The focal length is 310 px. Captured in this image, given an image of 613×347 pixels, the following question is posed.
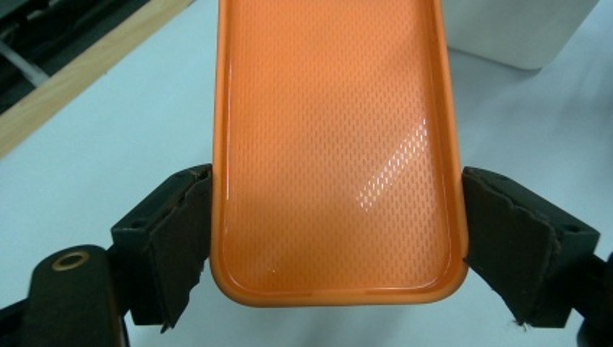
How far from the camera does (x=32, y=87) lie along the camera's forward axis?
1.326 m

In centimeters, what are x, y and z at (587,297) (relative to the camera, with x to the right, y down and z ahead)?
(5.1, 2.3, 5.7)

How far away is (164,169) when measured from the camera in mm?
258

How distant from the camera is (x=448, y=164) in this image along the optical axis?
8.7 cm

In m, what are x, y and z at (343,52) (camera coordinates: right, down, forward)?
(0.012, -0.038, 0.098)

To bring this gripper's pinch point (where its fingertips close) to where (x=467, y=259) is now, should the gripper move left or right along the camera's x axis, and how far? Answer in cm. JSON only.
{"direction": "right", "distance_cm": 3.2}

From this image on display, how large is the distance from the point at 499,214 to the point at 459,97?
0.683 feet

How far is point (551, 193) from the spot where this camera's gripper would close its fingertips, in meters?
0.179

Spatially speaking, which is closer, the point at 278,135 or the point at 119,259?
the point at 119,259

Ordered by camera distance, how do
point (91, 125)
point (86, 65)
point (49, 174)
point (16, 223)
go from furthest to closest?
1. point (86, 65)
2. point (91, 125)
3. point (49, 174)
4. point (16, 223)

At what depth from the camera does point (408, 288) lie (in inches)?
3.29

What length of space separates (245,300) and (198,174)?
3.5 centimetres

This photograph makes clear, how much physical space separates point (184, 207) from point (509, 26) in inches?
10.35

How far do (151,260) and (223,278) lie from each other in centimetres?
2.5

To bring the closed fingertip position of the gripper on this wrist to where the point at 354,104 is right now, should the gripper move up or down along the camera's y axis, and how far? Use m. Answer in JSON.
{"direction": "up", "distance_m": 0.027}

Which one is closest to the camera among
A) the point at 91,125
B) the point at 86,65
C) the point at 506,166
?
the point at 506,166

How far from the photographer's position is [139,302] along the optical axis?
6.5 centimetres

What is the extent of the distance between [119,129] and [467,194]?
0.301m

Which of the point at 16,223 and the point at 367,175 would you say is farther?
the point at 16,223

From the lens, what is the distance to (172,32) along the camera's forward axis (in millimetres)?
348

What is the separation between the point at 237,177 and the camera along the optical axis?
0.090 m

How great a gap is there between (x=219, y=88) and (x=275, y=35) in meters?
0.026

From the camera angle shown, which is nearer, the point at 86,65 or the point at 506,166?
the point at 506,166

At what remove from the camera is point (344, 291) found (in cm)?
8.3

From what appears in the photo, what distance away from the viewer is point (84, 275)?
2.18 inches

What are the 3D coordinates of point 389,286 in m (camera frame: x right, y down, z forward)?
(0.023, 0.030, 0.084)

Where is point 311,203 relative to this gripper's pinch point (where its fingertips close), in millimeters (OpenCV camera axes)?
(-9, 2, -24)
